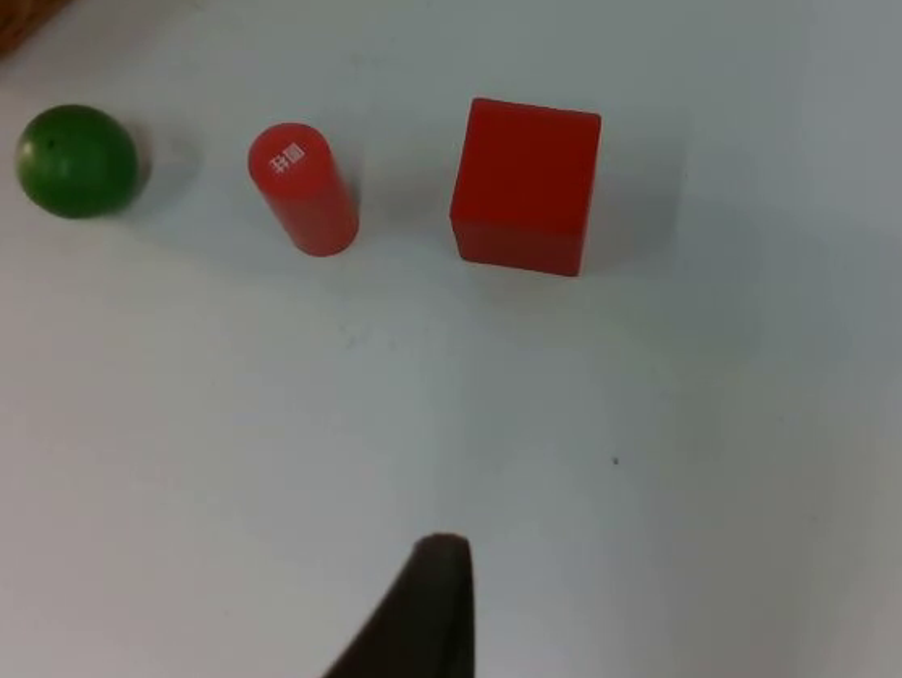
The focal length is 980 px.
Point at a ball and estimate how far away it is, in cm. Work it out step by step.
Pixel: (75, 162)
Opposite edges: (79, 105), (79, 219)
Apparent size = 219 − 105 = 114 px
Physical size ≈ 4.3 cm
Depth = focal length × physical size / apparent size = 980 × 4.3 / 114 = 37.0 cm
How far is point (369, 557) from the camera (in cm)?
36.1
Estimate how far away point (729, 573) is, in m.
0.355
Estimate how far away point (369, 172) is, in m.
0.407
